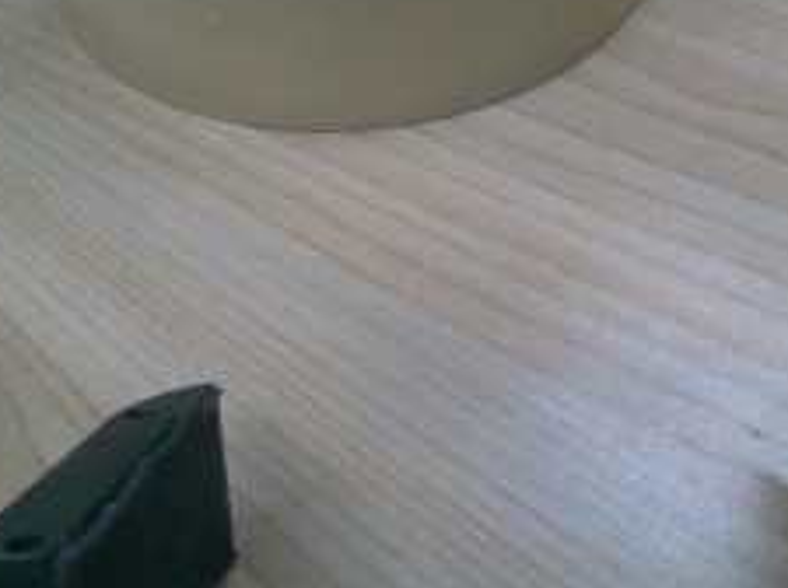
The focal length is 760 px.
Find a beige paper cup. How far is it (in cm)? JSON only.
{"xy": [313, 40], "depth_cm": 11.9}
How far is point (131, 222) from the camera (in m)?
0.126
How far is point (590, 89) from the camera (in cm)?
14.1
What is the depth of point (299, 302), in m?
0.118
